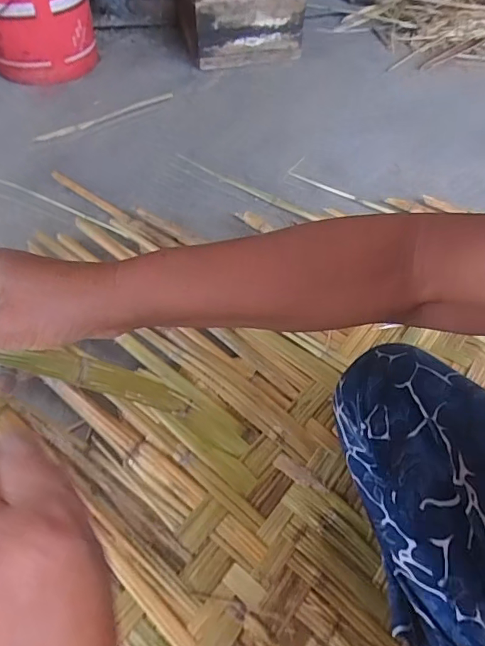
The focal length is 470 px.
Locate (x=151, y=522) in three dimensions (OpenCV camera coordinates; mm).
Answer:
(-87, 192, 473)

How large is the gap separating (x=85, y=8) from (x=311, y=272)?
3.366ft

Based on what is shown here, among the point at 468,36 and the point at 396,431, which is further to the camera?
the point at 468,36

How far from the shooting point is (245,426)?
0.53 metres

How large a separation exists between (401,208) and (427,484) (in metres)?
0.54

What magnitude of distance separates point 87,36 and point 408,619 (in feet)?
3.94

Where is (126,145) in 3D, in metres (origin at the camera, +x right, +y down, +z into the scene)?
(-0.230, -0.356, 0.922)

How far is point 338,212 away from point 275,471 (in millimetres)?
469

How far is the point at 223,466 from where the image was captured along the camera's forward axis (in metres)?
0.50

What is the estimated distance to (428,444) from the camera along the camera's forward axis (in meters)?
0.39

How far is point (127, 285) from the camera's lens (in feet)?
0.95

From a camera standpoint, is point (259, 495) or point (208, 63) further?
point (208, 63)

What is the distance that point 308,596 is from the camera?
0.44 metres

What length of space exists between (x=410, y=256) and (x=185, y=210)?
0.57 meters

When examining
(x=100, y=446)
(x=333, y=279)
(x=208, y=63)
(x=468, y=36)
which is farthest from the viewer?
(x=468, y=36)

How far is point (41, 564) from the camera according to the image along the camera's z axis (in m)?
0.20

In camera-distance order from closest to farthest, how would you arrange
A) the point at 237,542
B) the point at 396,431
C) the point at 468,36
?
the point at 396,431
the point at 237,542
the point at 468,36

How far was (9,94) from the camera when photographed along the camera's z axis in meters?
1.00

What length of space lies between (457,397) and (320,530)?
0.616 ft

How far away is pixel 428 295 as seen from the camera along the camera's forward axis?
306 mm

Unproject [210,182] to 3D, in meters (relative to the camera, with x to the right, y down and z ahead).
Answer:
(-0.056, -0.259, 0.840)

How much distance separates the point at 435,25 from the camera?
121.6 cm

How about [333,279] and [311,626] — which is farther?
[311,626]
